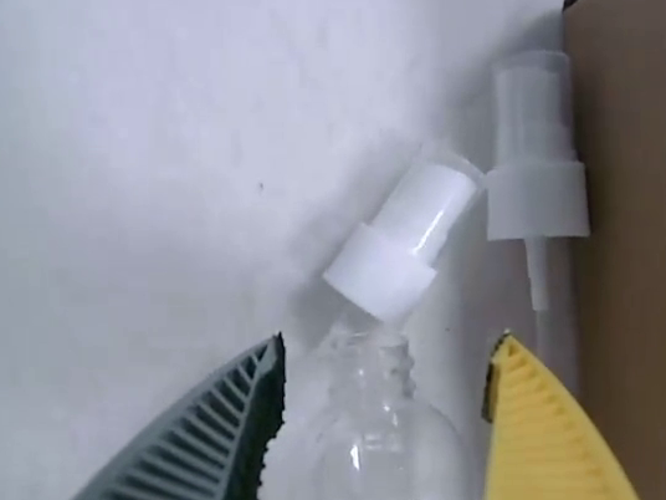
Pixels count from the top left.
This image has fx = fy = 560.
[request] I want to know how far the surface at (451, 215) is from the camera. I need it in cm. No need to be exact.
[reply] Estimated at 14 centimetres.
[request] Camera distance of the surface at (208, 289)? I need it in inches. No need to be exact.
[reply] 6 inches.
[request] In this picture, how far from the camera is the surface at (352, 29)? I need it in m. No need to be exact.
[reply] Estimated at 0.16 metres.
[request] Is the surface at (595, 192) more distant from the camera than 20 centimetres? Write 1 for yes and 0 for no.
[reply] 0
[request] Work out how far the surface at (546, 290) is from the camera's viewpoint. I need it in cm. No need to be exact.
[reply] The depth is 15 centimetres.
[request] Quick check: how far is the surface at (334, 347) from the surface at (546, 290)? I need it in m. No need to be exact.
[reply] That's roughly 0.06 metres.
